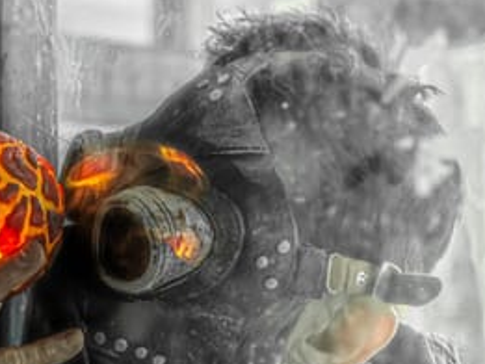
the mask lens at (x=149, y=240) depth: 32.3 in
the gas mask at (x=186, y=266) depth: 32.4 in
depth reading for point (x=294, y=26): 32.7 in
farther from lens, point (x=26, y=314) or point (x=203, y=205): point (x=26, y=314)
